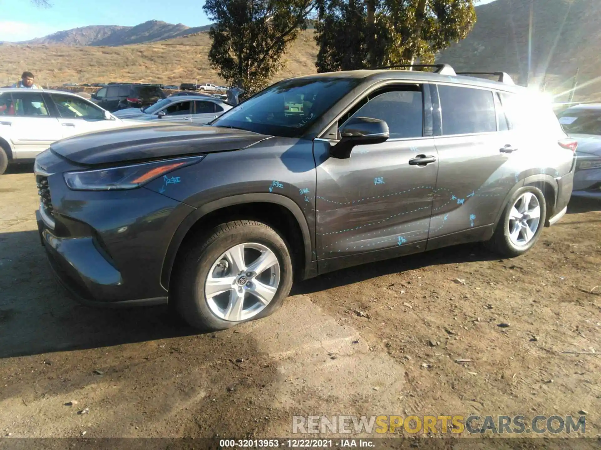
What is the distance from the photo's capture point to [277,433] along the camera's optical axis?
2.30 m

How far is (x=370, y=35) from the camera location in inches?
572

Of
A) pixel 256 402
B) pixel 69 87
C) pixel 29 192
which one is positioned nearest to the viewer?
pixel 256 402

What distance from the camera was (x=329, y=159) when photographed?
3.31m

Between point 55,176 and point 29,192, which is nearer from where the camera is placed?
point 55,176

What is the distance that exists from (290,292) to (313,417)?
1.58m

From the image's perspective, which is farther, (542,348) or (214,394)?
(542,348)

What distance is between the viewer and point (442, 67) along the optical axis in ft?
14.6

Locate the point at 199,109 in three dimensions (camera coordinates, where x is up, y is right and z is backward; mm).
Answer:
(3178, -2765, -12820)

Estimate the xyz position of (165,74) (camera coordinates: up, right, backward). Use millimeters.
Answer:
(20014, -17973, -62094)

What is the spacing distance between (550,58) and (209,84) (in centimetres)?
4637

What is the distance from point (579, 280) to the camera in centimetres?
439

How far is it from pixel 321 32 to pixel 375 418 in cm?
1624

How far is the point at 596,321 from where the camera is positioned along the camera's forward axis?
3592mm

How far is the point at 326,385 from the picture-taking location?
2.69m

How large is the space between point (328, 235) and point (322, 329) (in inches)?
26.5

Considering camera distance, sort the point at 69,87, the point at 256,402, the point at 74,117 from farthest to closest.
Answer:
the point at 69,87, the point at 74,117, the point at 256,402

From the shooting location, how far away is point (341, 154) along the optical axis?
332cm

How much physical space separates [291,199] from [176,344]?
1214 mm

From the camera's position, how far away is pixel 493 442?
7.57 ft

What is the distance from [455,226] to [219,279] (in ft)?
7.33

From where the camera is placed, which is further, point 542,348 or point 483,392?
point 542,348

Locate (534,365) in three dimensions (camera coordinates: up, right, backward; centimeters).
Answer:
(-89, 149, -296)
